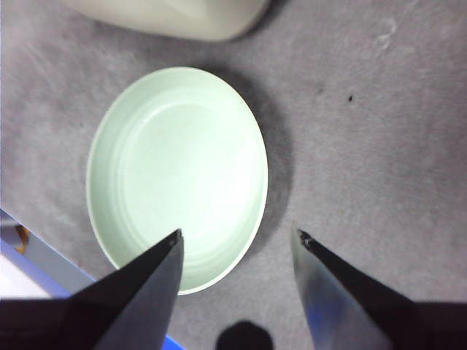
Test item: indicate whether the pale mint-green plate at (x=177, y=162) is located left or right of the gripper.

left

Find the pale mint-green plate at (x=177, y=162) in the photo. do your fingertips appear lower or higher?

lower

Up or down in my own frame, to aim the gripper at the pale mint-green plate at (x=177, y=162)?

down

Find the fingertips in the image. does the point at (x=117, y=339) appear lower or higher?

lower

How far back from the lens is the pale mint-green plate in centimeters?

31.2 cm

